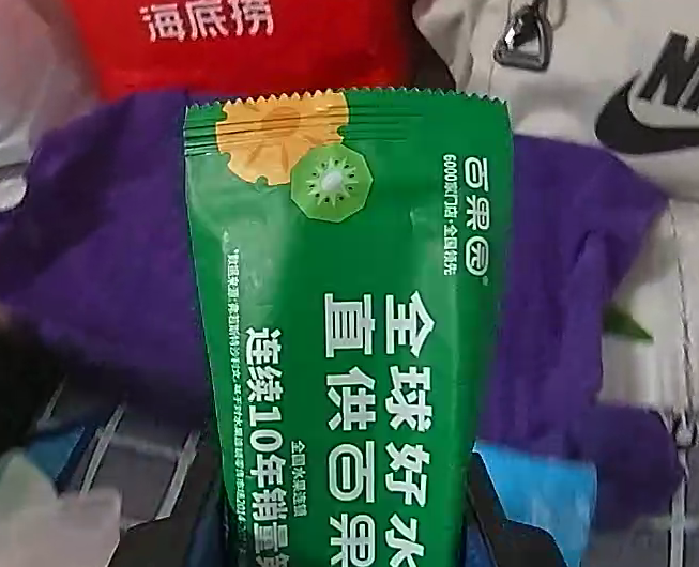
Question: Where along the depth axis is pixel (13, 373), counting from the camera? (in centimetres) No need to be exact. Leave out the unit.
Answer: 29

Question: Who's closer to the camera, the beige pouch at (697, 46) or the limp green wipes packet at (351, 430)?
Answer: limp green wipes packet

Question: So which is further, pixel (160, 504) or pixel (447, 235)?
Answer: pixel (160, 504)

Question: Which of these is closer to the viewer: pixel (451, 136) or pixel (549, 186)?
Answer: pixel (451, 136)

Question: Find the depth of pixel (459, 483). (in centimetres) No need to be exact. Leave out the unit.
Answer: 10

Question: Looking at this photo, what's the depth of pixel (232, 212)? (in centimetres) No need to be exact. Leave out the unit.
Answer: 10

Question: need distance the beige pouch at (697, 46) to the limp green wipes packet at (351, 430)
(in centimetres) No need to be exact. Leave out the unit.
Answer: 32

